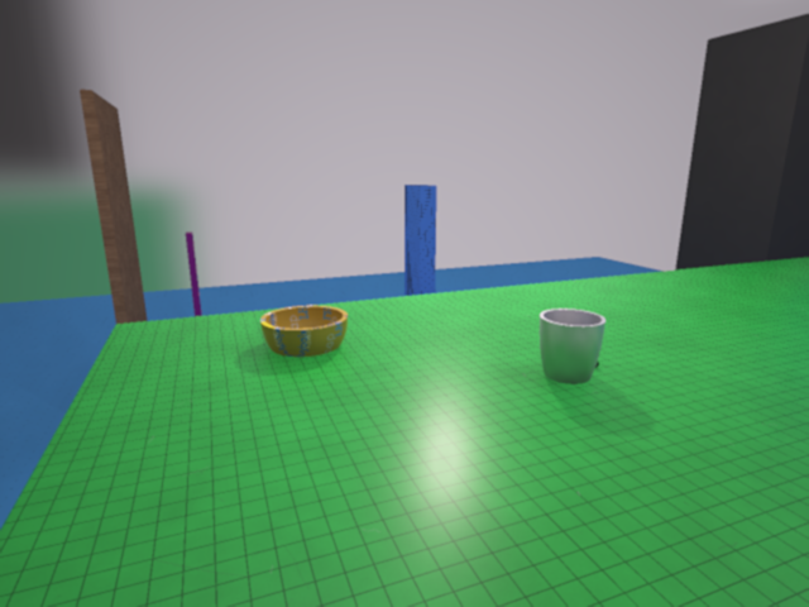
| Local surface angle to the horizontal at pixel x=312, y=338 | 82 degrees |
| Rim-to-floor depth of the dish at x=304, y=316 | 23 mm |
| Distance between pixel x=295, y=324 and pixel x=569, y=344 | 294 mm |
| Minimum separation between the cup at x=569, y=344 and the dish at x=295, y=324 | 191 mm |
